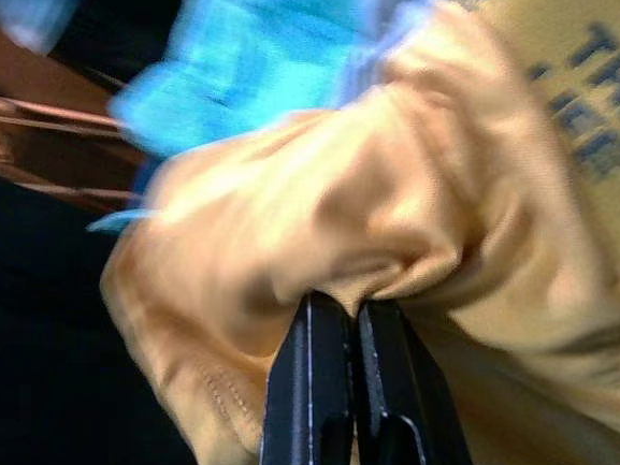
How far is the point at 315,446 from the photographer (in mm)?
65

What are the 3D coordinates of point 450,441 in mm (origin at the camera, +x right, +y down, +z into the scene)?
(20, 30, 63)

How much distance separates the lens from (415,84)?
0.089 metres

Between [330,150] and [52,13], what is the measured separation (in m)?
0.636

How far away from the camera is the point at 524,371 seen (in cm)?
9.4

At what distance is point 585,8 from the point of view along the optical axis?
3.10 inches

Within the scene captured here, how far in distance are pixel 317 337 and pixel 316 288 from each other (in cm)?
1.2

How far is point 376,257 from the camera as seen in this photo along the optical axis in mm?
84

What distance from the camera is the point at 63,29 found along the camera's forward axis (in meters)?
0.571

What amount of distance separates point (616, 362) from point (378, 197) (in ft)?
0.188

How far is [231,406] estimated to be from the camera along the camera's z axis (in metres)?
0.114

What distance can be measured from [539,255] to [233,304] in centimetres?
6.6

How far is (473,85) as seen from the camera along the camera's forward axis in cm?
8.1

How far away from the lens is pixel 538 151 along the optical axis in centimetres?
7.8

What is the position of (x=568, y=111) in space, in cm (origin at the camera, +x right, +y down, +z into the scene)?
(4.9, -2.3, 8.2)

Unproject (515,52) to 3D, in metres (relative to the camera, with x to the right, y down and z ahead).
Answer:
(0.039, -0.034, 0.082)

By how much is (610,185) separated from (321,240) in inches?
2.15

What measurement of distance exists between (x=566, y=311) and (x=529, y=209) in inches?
0.80
